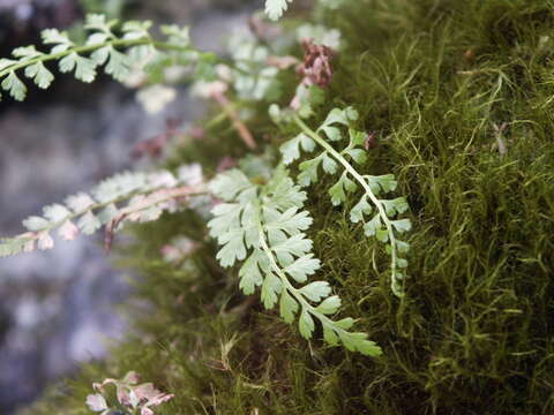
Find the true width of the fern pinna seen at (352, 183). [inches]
0.6 inches
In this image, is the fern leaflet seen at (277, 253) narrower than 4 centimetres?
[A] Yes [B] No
A
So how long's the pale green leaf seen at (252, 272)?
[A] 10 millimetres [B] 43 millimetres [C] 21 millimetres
A
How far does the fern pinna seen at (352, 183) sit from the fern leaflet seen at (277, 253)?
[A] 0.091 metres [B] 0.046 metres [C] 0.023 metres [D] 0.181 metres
C
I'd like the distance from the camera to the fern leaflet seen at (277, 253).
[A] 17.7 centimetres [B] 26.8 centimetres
A
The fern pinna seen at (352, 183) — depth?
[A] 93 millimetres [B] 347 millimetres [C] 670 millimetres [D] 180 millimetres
D
